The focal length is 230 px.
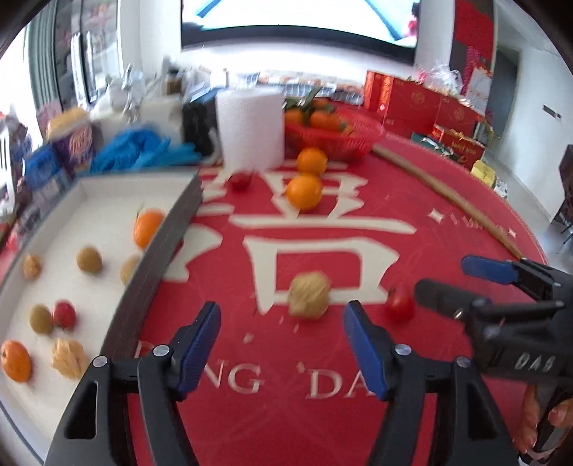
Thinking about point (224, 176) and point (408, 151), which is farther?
point (408, 151)

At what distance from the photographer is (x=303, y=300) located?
0.133 meters

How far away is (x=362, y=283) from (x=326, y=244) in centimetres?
4.6

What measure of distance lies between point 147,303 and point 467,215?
0.384 meters

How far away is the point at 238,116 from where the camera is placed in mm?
222

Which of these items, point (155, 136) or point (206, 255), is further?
point (155, 136)

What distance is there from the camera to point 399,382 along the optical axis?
2.12 inches

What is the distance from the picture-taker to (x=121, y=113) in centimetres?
22.6

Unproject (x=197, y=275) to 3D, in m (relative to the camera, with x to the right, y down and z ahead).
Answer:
(-0.068, 0.032, 0.162)

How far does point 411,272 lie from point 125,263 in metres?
0.231

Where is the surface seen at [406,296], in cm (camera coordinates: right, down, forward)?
(8.6, 4.4, 14.1)

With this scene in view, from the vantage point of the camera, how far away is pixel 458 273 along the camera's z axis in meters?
0.173

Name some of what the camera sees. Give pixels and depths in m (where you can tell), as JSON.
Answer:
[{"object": "white paper roll", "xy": [250, 128], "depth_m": 0.235}, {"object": "walnut", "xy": [309, 296], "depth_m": 0.133}, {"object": "small red tomato", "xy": [399, 303], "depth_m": 0.138}, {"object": "white tray", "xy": [48, 394]}]

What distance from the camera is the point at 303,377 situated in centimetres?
11.3

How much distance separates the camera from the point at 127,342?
0.104 m

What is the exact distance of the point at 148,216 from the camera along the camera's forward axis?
155 mm

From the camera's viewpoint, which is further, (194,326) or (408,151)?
(408,151)

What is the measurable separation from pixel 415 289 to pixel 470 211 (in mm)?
225
